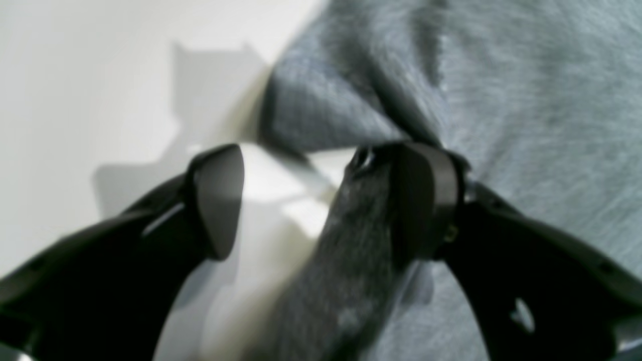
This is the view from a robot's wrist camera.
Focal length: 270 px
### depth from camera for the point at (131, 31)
Approximately 11.7 cm.

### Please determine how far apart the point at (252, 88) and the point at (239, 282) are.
Somewhere around 8.5 cm.

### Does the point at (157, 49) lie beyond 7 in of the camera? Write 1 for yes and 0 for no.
0

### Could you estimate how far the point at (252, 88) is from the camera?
About 11.8 cm.

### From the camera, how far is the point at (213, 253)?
It's about 8.8 cm away.

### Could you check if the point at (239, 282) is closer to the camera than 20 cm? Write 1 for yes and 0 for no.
1

